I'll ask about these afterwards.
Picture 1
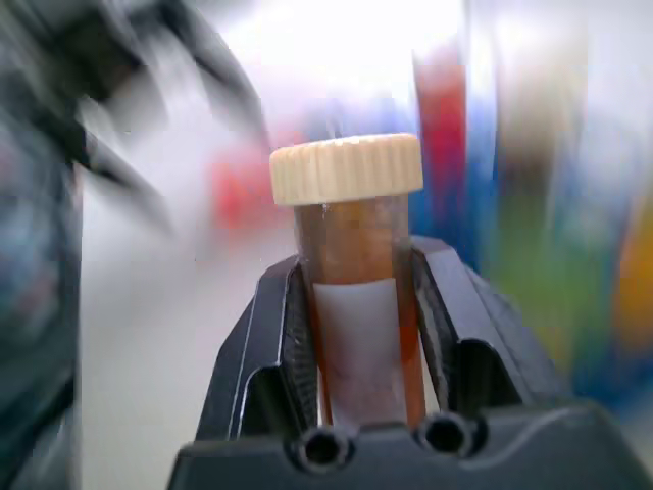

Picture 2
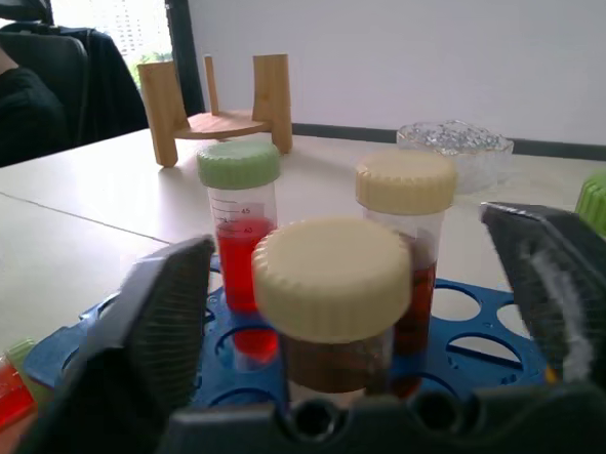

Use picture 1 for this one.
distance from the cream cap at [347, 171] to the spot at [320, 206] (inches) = 0.3
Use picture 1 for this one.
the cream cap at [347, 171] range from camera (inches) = 3.0
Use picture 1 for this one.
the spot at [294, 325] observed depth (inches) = 3.0
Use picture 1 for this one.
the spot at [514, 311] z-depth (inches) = 2.6
